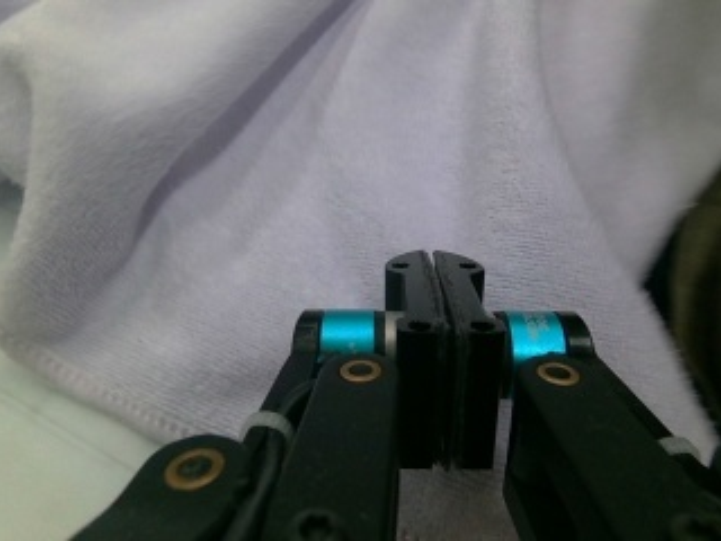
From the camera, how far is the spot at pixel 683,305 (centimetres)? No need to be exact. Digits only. 22
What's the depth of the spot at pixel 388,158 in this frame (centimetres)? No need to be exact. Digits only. 15
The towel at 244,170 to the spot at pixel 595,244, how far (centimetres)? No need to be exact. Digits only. 10
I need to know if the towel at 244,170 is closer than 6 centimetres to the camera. no
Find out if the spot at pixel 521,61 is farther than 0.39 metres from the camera no
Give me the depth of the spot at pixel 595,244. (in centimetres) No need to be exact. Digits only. 13
